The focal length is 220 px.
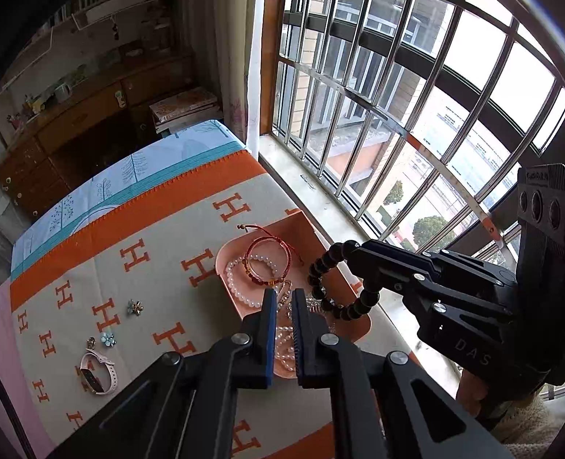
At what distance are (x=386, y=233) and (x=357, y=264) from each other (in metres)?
0.607

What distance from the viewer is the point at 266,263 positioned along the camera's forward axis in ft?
0.984

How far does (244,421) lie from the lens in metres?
0.192

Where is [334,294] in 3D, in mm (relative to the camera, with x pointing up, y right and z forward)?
(-84, 67, 278)

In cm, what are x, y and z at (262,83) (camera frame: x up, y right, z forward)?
(59.8, -7.9, 77.6)

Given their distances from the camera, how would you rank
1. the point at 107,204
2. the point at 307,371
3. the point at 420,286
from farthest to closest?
1. the point at 107,204
2. the point at 420,286
3. the point at 307,371

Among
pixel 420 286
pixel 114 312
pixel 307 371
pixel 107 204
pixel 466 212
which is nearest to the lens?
pixel 307 371

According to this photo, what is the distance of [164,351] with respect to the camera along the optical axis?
8.88 inches

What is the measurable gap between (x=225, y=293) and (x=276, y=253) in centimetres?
8.8

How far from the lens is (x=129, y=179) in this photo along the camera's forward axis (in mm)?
366

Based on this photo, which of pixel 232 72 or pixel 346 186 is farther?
pixel 346 186

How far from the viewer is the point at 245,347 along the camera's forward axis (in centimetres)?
7.2

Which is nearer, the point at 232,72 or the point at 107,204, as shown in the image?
the point at 107,204

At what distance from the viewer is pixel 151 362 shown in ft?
0.703

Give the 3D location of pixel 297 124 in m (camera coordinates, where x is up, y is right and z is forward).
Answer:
(0.453, 0.064, 0.892)

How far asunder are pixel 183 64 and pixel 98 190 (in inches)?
30.15

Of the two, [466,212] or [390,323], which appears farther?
[466,212]

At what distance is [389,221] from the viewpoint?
655 mm

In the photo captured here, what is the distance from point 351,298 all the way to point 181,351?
0.729 ft

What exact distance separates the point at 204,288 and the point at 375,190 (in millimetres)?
571

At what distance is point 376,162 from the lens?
60.3 cm

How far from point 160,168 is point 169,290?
9.82 inches

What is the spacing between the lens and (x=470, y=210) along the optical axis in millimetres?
375
